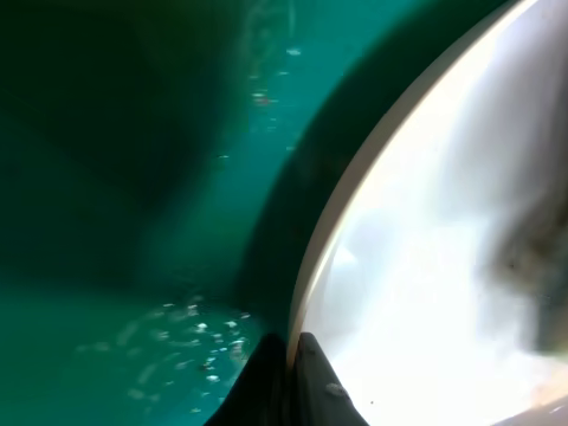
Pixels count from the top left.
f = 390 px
In terms of depth, which comes first from the camera: the tray at [85, 178] or the spot at [411, 321]?
(A) the spot at [411, 321]
(B) the tray at [85, 178]
-> B
So how far away from us is the plate at [427, 295] in this picture?
(A) 4.2 inches
(B) 2.5 inches
-> A
How far does the camera sit from the spot at [439, 150]?
(A) 28.4 inches
(B) 7.0 inches
(C) 14.1 inches
(D) 3.5 inches
-> D
Do you think the spot at [31, 349] or the spot at [251, 378] is closer to the camera?
(A) the spot at [251, 378]
(B) the spot at [31, 349]
-> A
